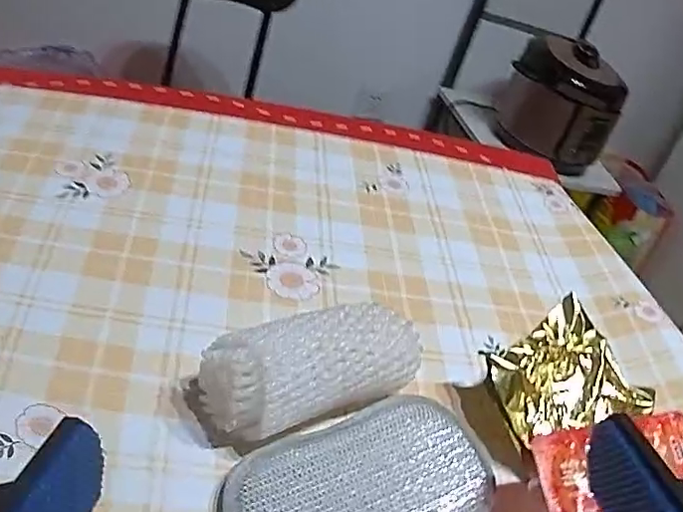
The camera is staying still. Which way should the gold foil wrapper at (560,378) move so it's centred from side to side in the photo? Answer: left
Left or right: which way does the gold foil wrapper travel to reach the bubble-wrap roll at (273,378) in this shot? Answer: left
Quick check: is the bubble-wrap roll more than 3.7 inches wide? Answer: nope
